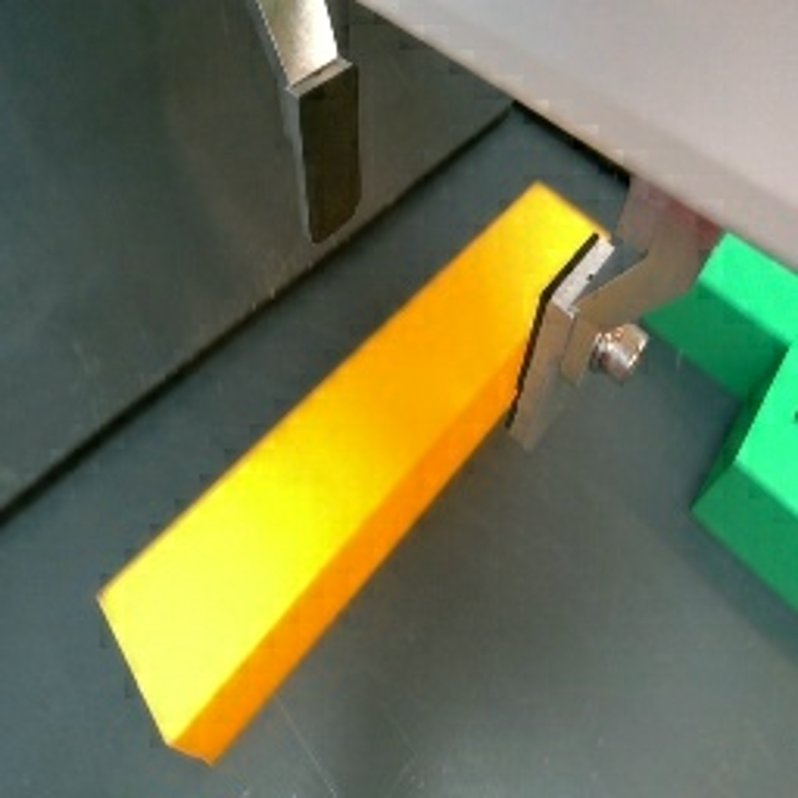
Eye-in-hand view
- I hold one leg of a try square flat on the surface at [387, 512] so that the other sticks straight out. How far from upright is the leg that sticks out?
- 90 deg
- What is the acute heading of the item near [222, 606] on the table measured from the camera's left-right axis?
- 45 deg
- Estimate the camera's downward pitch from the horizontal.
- 54 deg
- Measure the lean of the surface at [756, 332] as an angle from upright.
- 4 deg
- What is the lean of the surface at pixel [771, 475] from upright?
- 89 deg
